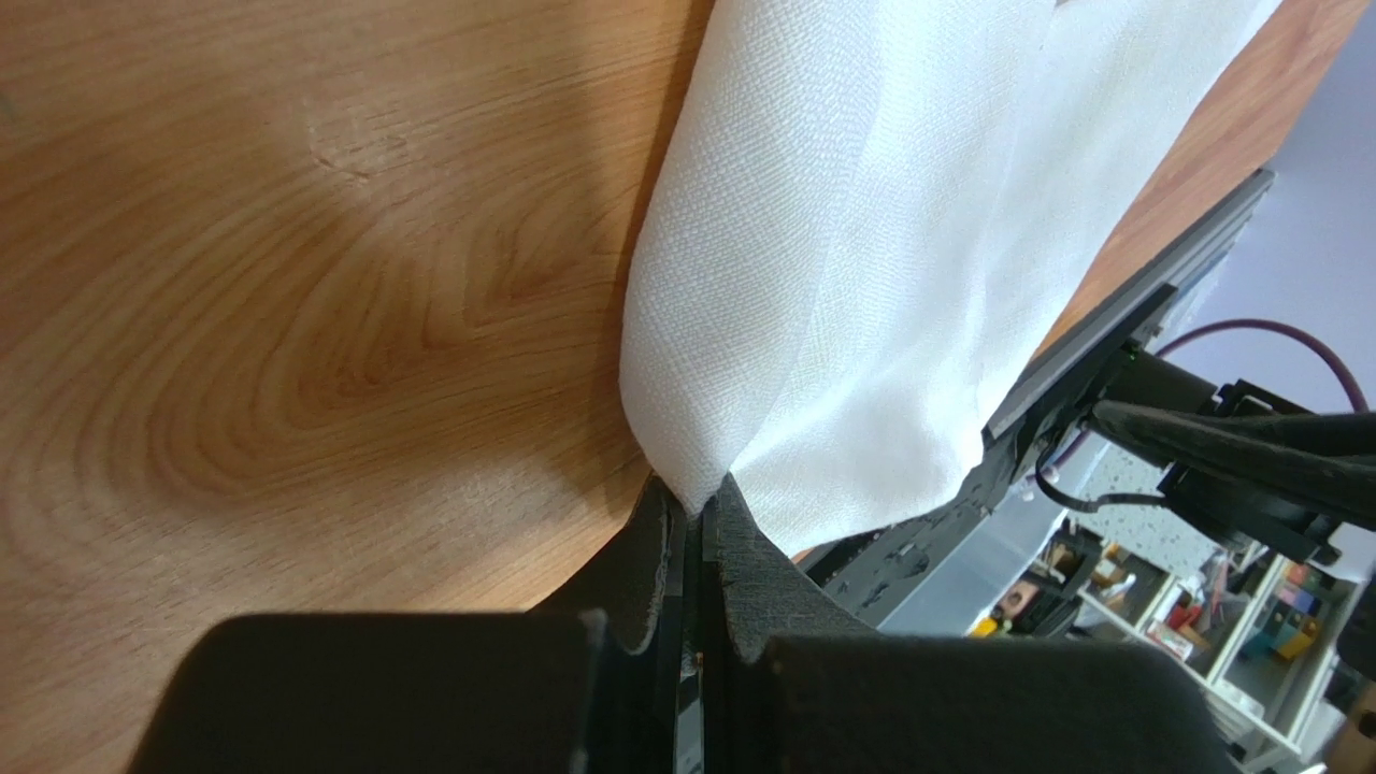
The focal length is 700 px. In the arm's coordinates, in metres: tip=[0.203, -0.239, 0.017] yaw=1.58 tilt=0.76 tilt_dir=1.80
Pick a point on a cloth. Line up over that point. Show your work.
Cloth: at (873, 242)
Spot straight below the gripper: (657, 451)
Error right in the image ≈ 0.052 m
Error up in the image ≈ 0.039 m
Image right, in the arm's axes = (cos(yaw), sin(yaw)) = (cos(1.58), sin(1.58)) = (-0.009, 1.000)
Image up, in the arm's axes = (-sin(yaw), cos(yaw)) = (-1.000, -0.009)
Move = error right × image right + error up × image up = 0.052 × (-0.009, 1.000) + 0.039 × (-1.000, -0.009) = (-0.039, 0.052) m
Target = tip + move = (0.203, -0.239) + (-0.039, 0.052) = (0.164, -0.187) m
Length of the move = √((-0.039)² + 0.052²) = 0.065 m
Lined up to begin with (within 0.02 m)? 0.065 ≥ 0.02, so no
